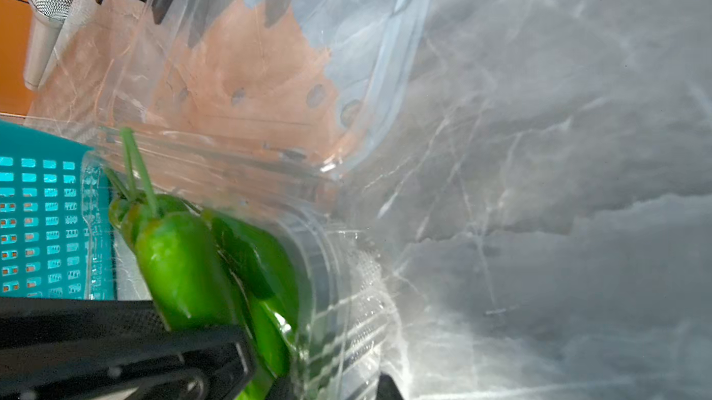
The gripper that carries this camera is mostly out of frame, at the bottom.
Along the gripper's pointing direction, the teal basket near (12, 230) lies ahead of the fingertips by 0.153 m.
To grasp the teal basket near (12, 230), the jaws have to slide left.
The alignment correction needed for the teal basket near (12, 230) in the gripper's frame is 0.240 m to the left and 0.045 m down.
